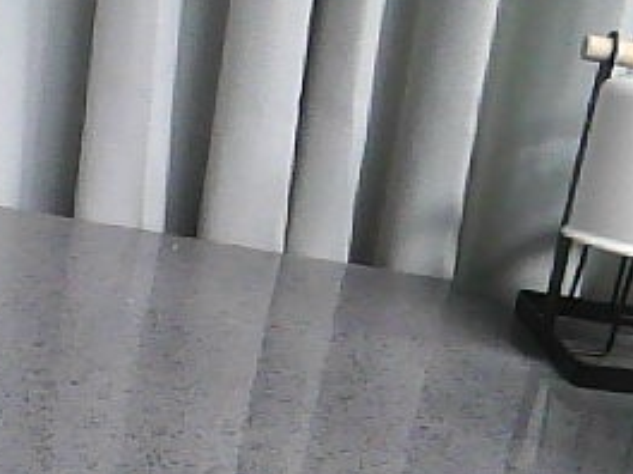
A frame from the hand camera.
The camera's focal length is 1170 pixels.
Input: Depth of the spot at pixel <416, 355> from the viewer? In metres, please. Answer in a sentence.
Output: Measured from the camera, the spot at pixel <416, 355> is 0.634 metres away.
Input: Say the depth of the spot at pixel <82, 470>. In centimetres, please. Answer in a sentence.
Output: The camera is separated from the spot at pixel <82, 470> by 43.4 centimetres.
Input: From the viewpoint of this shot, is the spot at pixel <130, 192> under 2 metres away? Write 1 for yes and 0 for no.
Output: 1
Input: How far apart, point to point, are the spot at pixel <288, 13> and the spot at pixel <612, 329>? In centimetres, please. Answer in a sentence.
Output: The distance of the spot at pixel <288, 13> from the spot at pixel <612, 329> is about 29.0 centimetres.
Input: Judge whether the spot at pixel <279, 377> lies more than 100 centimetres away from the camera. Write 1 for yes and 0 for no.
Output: 0
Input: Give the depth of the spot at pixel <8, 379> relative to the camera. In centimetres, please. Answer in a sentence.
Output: The camera sees the spot at pixel <8, 379> at a depth of 50.7 centimetres.
